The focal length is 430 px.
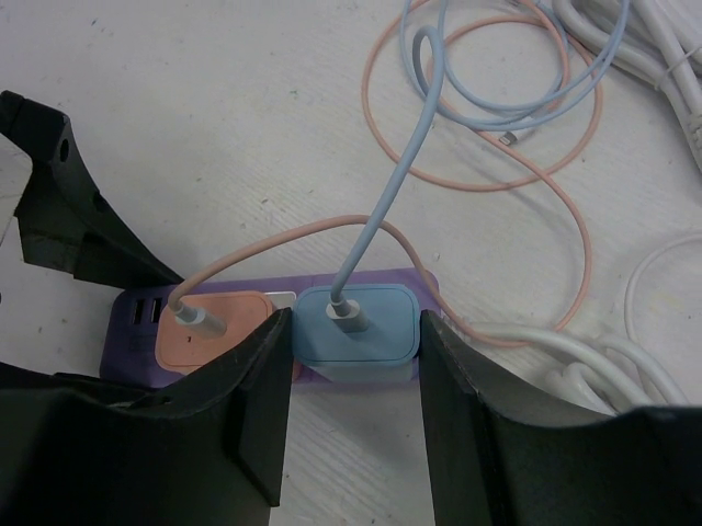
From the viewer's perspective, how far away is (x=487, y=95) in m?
0.24

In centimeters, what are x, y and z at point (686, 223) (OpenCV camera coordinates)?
(16.2, -2.3, 21.2)

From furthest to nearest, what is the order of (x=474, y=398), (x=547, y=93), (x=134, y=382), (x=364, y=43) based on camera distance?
(x=364, y=43), (x=547, y=93), (x=134, y=382), (x=474, y=398)

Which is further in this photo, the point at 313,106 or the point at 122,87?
the point at 122,87

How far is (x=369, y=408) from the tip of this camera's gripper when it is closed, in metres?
0.08

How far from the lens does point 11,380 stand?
4.90 inches

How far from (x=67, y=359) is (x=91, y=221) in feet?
0.39

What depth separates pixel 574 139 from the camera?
0.749 feet

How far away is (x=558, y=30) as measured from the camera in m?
0.24

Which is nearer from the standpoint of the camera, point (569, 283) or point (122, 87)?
point (569, 283)

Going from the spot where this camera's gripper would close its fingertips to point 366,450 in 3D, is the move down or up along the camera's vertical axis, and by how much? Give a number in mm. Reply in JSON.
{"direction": "down", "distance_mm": 70}

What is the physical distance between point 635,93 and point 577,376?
155 mm

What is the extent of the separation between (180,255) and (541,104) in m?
0.22

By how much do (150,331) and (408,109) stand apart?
0.18m

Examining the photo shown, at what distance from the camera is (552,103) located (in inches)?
9.21

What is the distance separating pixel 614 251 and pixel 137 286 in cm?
23.6

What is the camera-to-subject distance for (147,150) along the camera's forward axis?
0.861 feet

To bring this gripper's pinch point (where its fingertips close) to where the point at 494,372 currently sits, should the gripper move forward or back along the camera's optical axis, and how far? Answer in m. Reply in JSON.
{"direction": "back", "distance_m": 0.058}

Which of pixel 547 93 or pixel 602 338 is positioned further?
pixel 547 93

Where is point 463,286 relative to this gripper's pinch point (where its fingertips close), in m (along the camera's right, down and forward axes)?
(0.054, -0.009, 0.070)

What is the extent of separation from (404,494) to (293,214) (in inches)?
6.04

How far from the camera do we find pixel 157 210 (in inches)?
9.92

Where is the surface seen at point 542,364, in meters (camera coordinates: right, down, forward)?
(0.088, 0.045, 0.206)

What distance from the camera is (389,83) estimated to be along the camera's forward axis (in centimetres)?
25.0

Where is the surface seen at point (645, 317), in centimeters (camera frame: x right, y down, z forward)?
(13.7, 2.3, 20.5)

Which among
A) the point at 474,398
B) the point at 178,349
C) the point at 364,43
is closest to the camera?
the point at 474,398

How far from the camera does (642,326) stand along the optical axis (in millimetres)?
204
